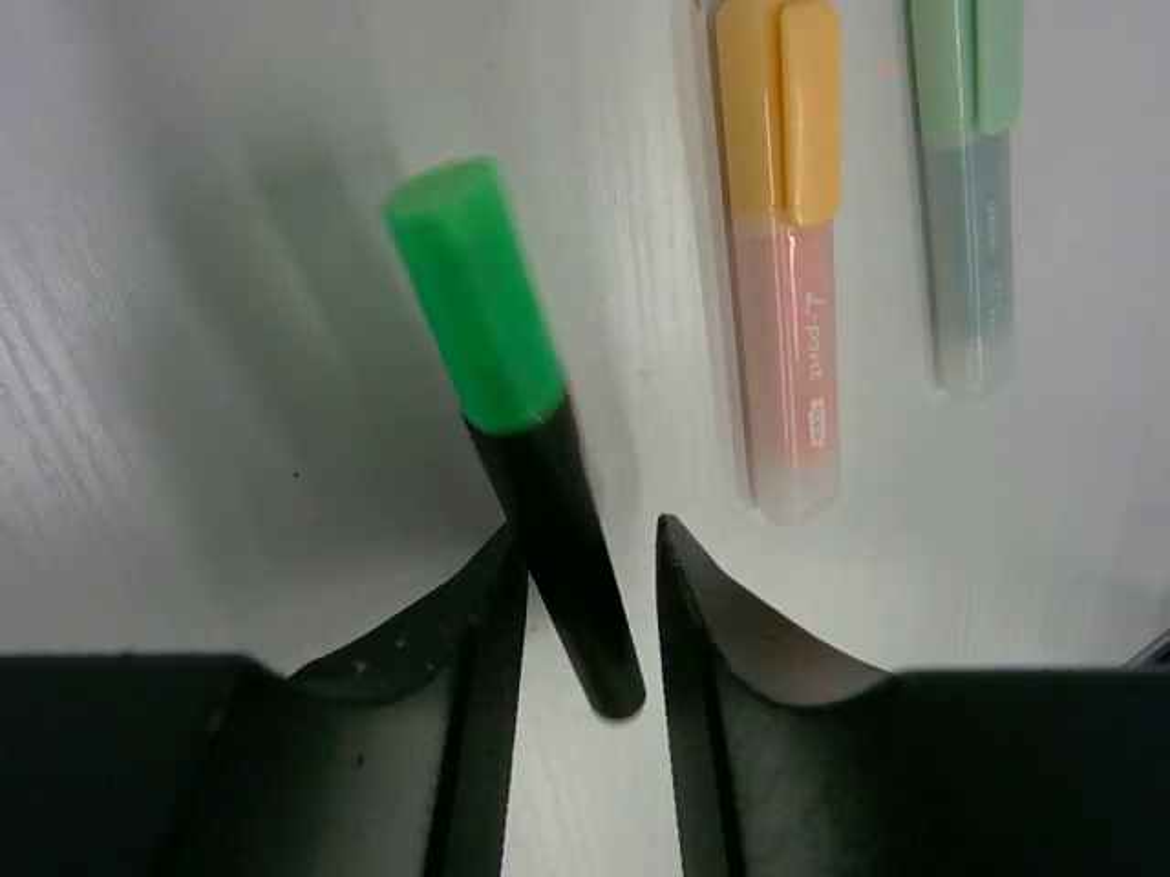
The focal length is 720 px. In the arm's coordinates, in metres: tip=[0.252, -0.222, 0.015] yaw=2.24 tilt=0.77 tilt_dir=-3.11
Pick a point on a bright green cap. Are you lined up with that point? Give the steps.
Bright green cap: at (448, 220)
Spot straight below the gripper: (587, 530)
Gap right in the image: about -0.037 m
Gap up in the image: about 0.061 m
Image right, in the arm's axes = (cos(yaw), sin(yaw)) = (cos(2.24), sin(2.24)) = (-0.620, 0.784)
Image up, in the arm's axes = (-sin(yaw), cos(yaw)) = (-0.784, -0.620)
Move = gap right * image right + gap up * image up = -0.037 * (-0.620, 0.784) + 0.061 * (-0.784, -0.620) = (-0.025, -0.067) m
New position = tip + move = (0.252, -0.222) + (-0.025, -0.067) = (0.227, -0.289) m
Distance to move = sqrt((-0.025)^2 + (-0.067)^2) = 0.072 m
Lined up (within 0.02 m)? 0.072 >= 0.02, so no
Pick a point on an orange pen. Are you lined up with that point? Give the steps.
Orange pen: at (777, 46)
Spot straight below the gripper: (587, 530)
Gap right in the image: about 0.037 m
Gap up in the image: about 0.094 m
Image right, in the arm's axes = (cos(yaw), sin(yaw)) = (cos(2.24), sin(2.24)) = (-0.620, 0.784)
Image up, in the arm's axes = (-sin(yaw), cos(yaw)) = (-0.784, -0.620)
Move = gap right * image right + gap up * image up = 0.037 * (-0.620, 0.784) + 0.094 * (-0.784, -0.620) = (-0.097, -0.029) m
New position = tip + move = (0.252, -0.222) + (-0.097, -0.029) = (0.155, -0.251) m
Distance to move = sqrt((-0.097)^2 + (-0.029)^2) = 0.101 m
Lined up (within 0.02 m)? 0.101 >= 0.02, so no
